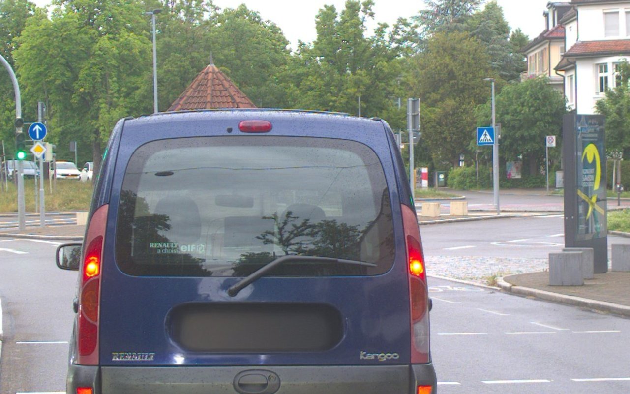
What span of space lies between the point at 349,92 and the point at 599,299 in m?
59.5

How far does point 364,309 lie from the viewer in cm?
707

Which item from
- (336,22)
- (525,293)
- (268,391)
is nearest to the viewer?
(268,391)

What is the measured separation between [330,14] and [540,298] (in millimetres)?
56931

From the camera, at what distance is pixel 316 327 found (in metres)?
7.05

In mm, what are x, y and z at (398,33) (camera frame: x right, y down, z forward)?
(3886, -7591, 79117)

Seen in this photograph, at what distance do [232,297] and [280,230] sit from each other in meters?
0.37

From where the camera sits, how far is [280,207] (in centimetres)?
708

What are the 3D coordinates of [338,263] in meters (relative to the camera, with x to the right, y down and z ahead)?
(0.10, 0.28, 7.24)

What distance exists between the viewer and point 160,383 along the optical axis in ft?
22.9

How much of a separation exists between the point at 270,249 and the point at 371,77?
2742 inches

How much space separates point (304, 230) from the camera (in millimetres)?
7112

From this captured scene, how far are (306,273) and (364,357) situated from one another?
0.43 meters

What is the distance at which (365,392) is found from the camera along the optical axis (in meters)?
7.03

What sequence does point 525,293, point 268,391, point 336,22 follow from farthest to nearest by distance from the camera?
point 336,22 > point 525,293 > point 268,391

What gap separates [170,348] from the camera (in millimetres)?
6965

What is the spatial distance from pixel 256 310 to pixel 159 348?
1.45 feet

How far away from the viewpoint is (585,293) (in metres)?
21.6

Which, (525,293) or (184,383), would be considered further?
(525,293)

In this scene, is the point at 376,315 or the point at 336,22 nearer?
the point at 376,315

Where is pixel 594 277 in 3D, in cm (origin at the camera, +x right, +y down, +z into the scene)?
(380, 108, 2299)

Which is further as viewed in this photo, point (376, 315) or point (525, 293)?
point (525, 293)

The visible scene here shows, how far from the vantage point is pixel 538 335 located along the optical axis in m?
16.9
